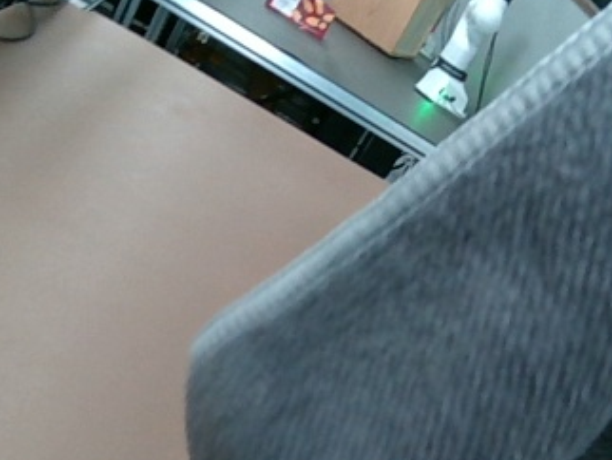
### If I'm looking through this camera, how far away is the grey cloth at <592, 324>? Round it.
0.12 m

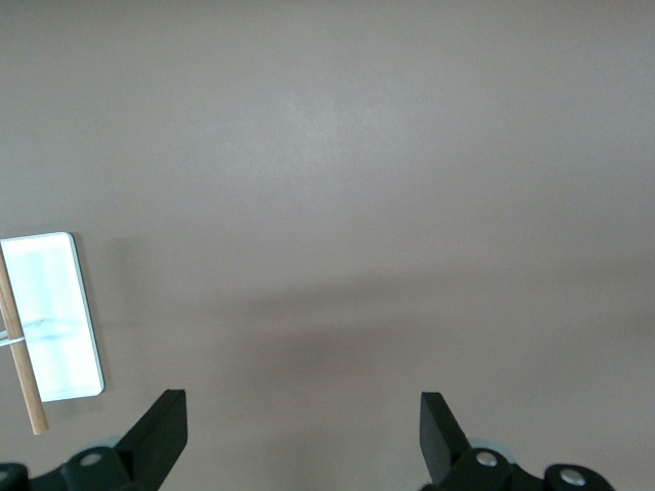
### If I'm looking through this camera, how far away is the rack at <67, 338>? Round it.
0.57 m

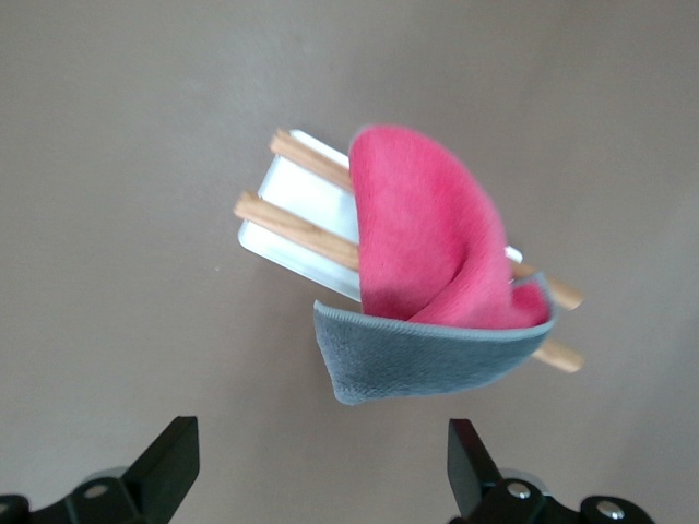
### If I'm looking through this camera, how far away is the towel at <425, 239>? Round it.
0.24 m

